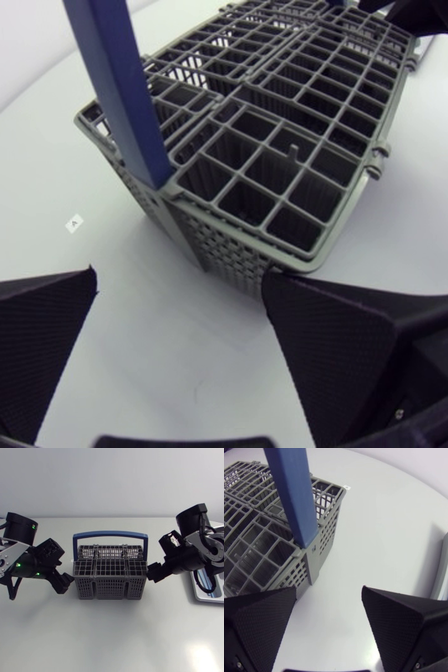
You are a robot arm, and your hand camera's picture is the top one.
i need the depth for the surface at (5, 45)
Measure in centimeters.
32.2cm

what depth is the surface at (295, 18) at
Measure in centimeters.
16.3cm

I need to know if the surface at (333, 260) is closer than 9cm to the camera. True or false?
false

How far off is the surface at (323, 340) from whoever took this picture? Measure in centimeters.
6.8cm

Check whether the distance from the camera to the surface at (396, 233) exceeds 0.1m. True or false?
true

